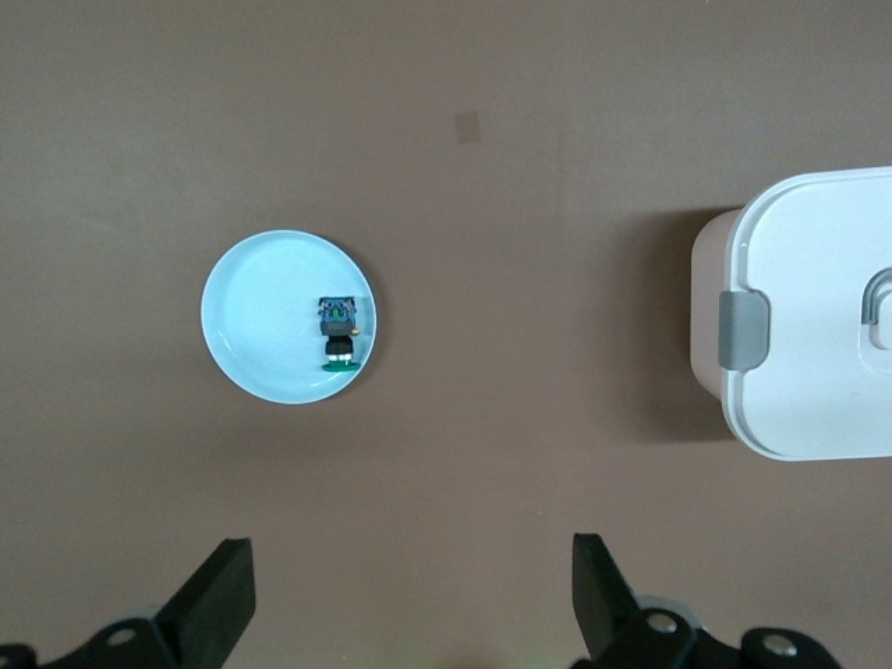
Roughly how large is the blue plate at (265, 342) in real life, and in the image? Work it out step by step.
Real span ~ 18.7 cm
Edges: (201, 317), (377, 317)
Span in pixels = 377 - 201 = 176 px
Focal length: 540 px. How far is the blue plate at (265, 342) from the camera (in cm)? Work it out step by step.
Depth = focal length * real span / span in pixels = 540 * 18.7 / 176 = 57.4 cm
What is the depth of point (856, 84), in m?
0.540
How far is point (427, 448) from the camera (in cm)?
61.3
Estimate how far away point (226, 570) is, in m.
0.132
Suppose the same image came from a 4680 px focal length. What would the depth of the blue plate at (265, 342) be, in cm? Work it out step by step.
Depth = focal length * real span / span in pixels = 4680 * 18.7 / 176 = 497.2 cm
